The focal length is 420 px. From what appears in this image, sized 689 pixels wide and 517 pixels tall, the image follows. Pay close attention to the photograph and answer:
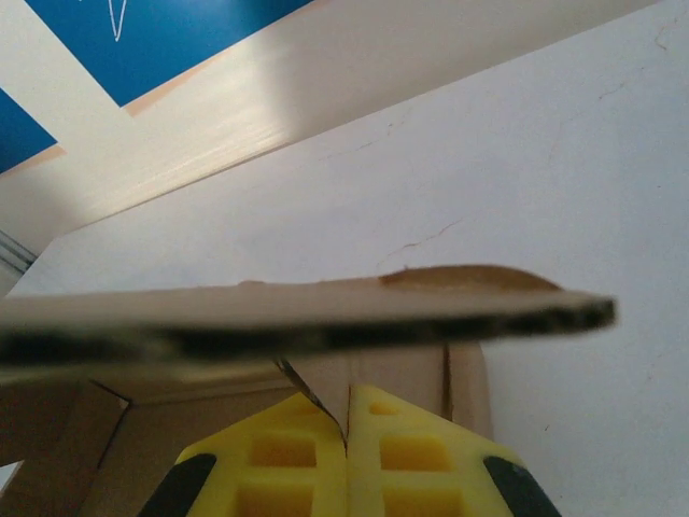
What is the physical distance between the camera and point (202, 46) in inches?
18.31

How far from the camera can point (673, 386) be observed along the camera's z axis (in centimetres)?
17.8

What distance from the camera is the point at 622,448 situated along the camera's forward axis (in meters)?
0.172

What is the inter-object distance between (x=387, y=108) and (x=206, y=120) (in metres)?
0.228

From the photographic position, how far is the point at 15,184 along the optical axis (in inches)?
25.25

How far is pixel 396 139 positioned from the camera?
16.48 inches

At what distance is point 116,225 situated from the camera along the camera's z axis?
0.623 meters

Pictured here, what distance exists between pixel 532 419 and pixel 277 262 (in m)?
0.241

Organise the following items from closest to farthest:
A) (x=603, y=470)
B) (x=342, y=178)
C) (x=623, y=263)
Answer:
(x=603, y=470)
(x=623, y=263)
(x=342, y=178)

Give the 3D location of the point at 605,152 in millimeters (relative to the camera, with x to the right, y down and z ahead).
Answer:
(178, -72, 283)

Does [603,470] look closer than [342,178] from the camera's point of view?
Yes

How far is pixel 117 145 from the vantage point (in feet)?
1.876

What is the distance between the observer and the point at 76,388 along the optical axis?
0.932ft

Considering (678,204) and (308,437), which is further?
(678,204)

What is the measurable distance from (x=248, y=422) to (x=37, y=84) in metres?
0.622

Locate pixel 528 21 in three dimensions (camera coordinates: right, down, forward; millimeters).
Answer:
(184, -235, 415)

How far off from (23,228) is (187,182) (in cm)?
34.3

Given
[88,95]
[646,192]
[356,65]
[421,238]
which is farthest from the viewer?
[88,95]

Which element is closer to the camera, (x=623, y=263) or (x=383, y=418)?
(x=383, y=418)

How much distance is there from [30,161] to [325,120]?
441 millimetres

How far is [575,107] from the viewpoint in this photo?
328 millimetres

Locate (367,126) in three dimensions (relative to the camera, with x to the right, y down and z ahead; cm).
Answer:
(2.8, -14.5, 46.4)

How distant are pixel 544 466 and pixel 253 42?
463mm
